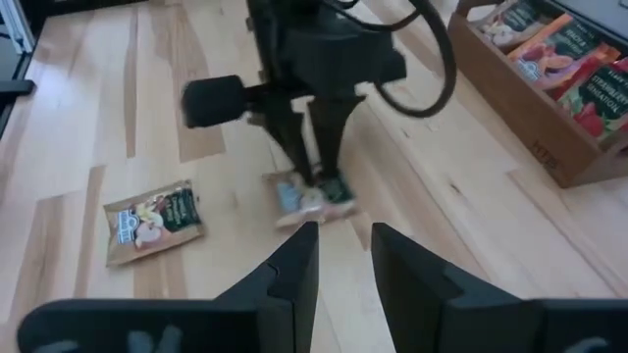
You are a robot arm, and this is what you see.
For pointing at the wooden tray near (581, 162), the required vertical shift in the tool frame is down.
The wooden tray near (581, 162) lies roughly 26.5cm from the fingertips.
